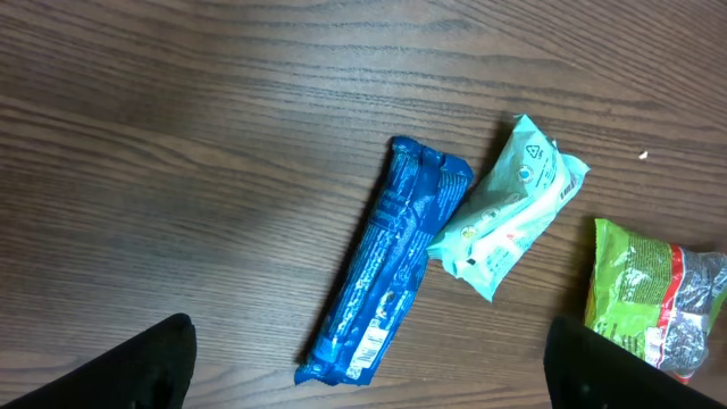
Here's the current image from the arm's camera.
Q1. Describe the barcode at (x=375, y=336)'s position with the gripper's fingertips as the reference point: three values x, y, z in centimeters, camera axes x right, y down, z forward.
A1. [0.8, 6.3, 17.5]

